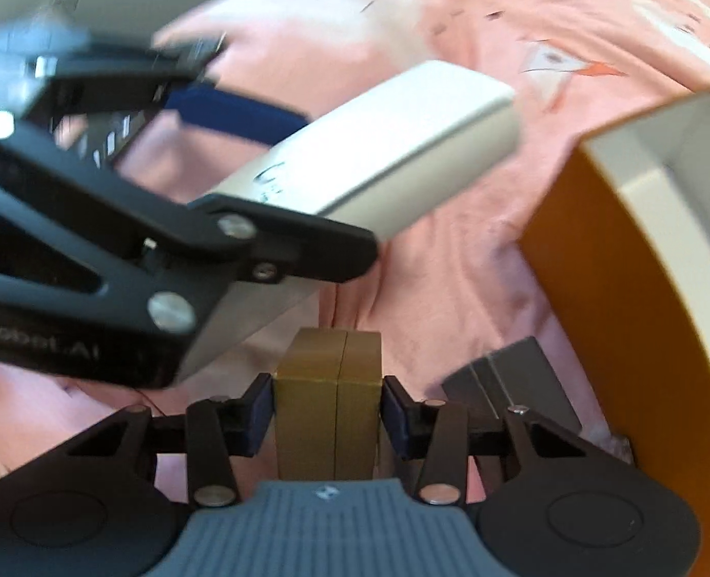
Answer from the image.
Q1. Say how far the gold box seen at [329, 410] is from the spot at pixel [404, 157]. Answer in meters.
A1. Estimated: 0.083 meters.

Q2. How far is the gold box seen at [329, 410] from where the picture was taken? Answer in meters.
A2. Maybe 0.121 meters.

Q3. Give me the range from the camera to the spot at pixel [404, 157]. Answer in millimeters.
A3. The spot at pixel [404, 157] sits about 109 millimeters away.

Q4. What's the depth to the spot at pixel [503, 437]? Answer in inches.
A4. Maybe 3.3 inches.

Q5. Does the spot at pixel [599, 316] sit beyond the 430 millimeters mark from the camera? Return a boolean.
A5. False

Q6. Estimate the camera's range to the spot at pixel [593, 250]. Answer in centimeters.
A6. The depth is 18.1 centimeters.

